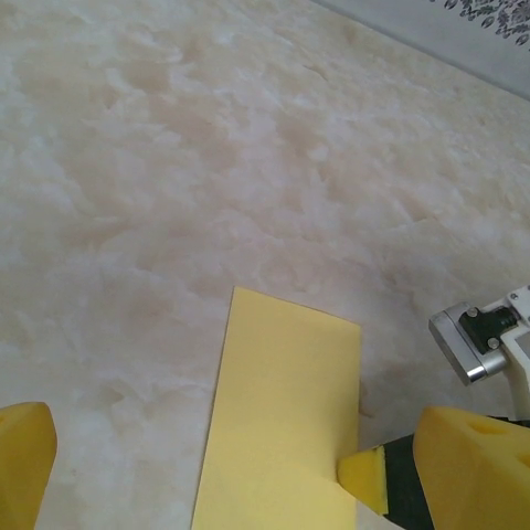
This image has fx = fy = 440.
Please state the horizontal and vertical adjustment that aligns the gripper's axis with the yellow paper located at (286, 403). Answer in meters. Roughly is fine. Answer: The gripper should go 0.03m right and 0.12m down.
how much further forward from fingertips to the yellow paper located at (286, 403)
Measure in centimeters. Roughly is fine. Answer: Around 13cm forward.
